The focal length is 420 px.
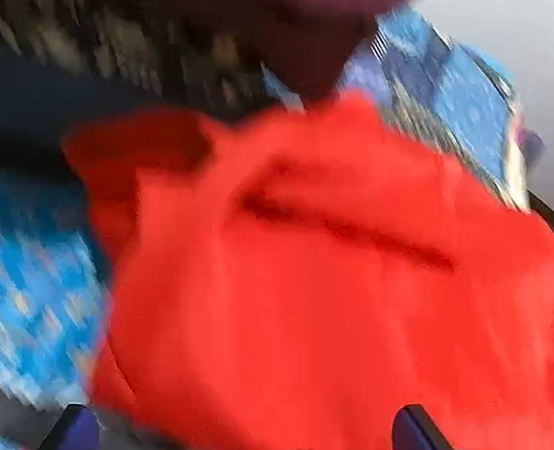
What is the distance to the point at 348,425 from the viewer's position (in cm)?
15.7

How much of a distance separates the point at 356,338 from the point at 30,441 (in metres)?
0.173

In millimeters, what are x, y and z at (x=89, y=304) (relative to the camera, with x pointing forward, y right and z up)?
(220, -108, -43)

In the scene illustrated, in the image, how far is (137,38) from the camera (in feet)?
0.560

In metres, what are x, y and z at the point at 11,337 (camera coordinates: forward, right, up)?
(0.189, -0.145, -0.057)

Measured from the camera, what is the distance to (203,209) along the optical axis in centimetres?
17.4

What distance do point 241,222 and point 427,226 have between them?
11.1cm

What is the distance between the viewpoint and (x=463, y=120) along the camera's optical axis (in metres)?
0.610

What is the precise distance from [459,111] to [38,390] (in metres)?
0.657

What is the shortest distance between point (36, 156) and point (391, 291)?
22.2 centimetres

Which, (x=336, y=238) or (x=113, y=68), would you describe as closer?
(x=113, y=68)

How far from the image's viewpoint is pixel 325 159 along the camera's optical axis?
0.701 feet

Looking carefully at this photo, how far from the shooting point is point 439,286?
22.6 cm

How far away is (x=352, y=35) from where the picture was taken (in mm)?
182

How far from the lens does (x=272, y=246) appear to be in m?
0.195

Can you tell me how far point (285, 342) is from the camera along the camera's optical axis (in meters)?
0.170

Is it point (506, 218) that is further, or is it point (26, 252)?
point (506, 218)

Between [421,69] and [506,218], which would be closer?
[506,218]

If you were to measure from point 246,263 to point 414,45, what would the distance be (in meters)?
0.534

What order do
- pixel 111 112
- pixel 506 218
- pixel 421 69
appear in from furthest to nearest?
pixel 421 69 → pixel 506 218 → pixel 111 112

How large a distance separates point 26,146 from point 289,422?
8.27 inches

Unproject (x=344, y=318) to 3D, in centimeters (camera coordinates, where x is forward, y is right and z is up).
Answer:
(18.5, 3.1, -4.2)

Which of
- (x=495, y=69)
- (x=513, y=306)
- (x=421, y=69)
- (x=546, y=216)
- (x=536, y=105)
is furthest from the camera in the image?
(x=546, y=216)
